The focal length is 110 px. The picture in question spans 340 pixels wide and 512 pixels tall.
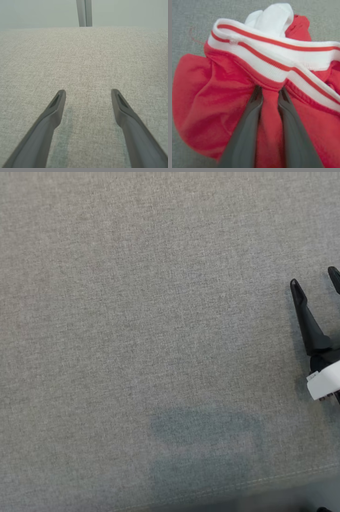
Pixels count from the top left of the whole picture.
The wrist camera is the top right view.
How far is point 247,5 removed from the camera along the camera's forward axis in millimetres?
125

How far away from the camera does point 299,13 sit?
13.3 cm

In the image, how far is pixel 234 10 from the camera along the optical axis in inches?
4.78

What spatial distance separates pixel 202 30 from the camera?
4.49 inches

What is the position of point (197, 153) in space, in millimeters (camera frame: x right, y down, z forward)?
(-50, 59, 100)

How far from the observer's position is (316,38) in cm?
12.9

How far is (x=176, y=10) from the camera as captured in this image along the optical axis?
0.116 m

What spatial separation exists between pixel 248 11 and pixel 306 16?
0.235 feet

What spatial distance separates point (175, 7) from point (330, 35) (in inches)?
6.99

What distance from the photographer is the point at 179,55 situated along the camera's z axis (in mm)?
108

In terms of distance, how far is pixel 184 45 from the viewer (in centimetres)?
11.0

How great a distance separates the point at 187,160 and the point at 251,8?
6.28 inches

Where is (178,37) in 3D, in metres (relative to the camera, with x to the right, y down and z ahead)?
(-0.074, -0.045, 0.111)

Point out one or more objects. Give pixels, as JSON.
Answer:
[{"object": "garment", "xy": [210, 100]}]

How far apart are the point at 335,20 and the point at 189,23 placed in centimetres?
17.6
